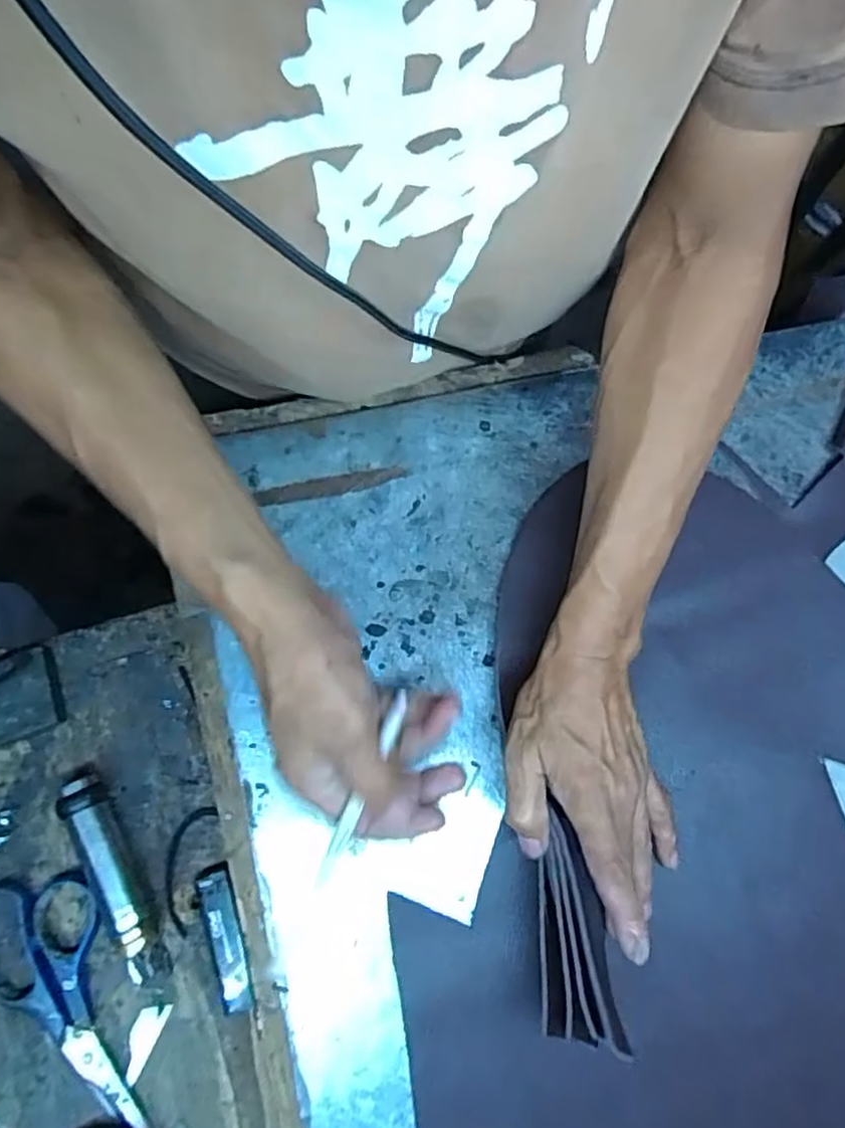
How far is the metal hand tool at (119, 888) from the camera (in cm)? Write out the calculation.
Edge pixels: (71, 774), (156, 984)
Actual span parallel to the image plane ~ 13.4 cm
Apparent span = sqrt((156 - 71)**2 + (984 - 774)**2) = 227 px
Focal length ~ 680 px
Distance from the camera = focal length * actual span / apparent span = 680 * 13.4 / 227 = 40.1 cm
